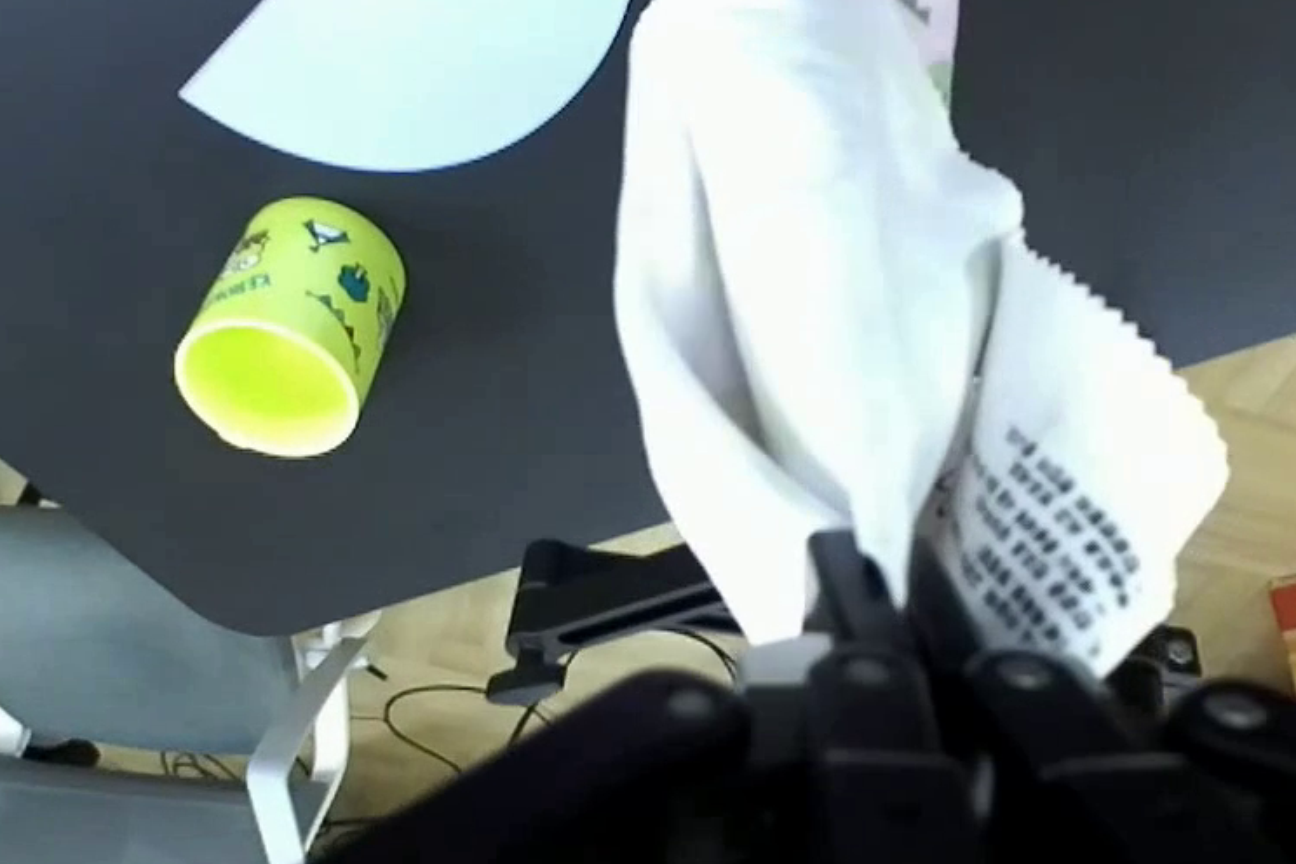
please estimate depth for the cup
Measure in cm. 63.7 centimeters
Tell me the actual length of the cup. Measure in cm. 12.8 centimeters
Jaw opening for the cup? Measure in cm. 8.2 centimeters
